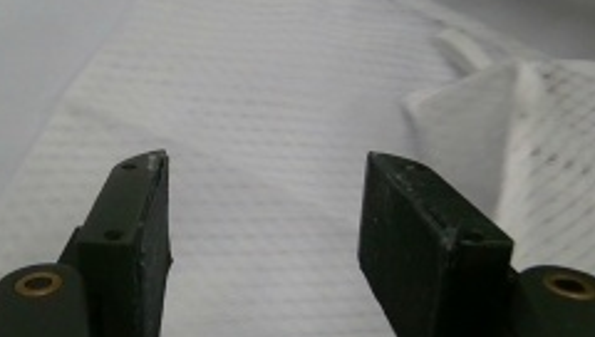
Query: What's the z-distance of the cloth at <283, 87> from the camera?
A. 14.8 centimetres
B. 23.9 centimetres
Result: B. 23.9 centimetres
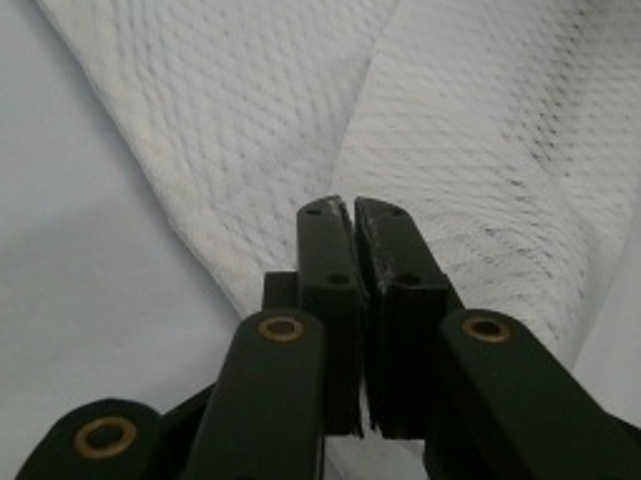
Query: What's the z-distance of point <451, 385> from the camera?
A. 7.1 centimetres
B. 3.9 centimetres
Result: A. 7.1 centimetres
